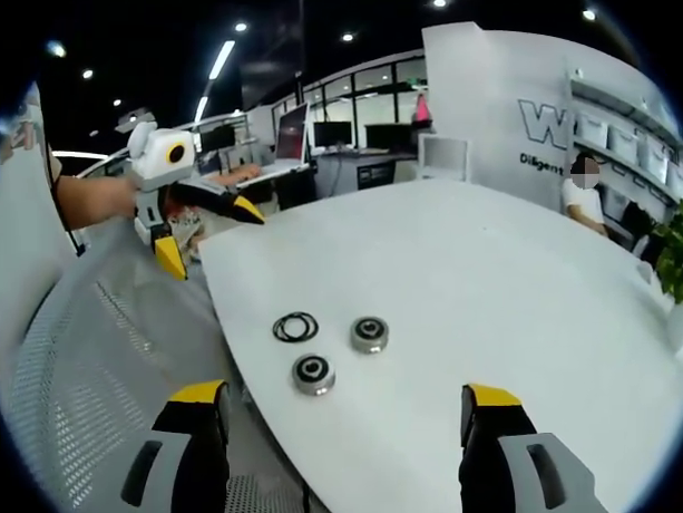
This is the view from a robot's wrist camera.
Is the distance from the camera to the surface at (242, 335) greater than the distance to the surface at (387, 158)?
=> No.
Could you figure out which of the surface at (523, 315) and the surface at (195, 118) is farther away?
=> surface at (195, 118)
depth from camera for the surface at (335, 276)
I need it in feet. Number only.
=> 1.2
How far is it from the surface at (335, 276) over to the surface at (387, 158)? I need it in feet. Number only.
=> 6.9
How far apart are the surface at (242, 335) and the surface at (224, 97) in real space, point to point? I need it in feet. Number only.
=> 15.9
